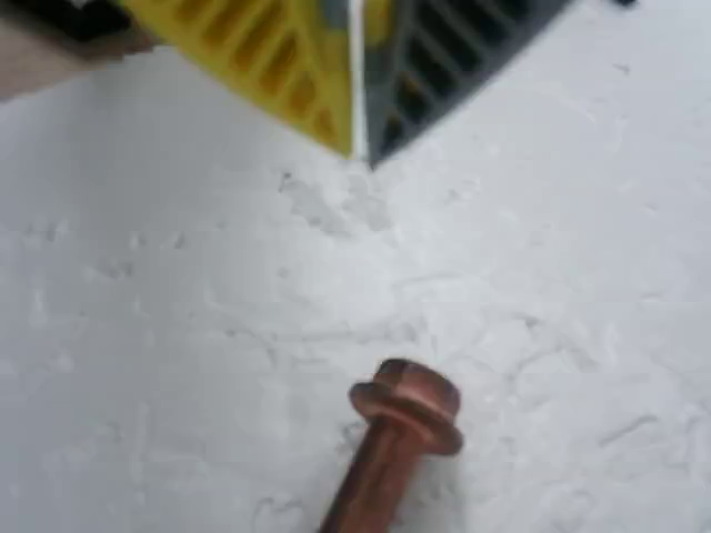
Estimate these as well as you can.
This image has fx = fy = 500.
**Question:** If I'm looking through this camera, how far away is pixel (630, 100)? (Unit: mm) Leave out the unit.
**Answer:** 182

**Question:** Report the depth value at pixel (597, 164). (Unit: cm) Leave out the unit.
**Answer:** 19.2

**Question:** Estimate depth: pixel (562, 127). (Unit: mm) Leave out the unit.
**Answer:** 186

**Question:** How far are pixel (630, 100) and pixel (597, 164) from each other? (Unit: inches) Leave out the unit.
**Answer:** 1.0

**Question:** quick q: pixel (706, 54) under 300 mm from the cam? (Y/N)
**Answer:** Y

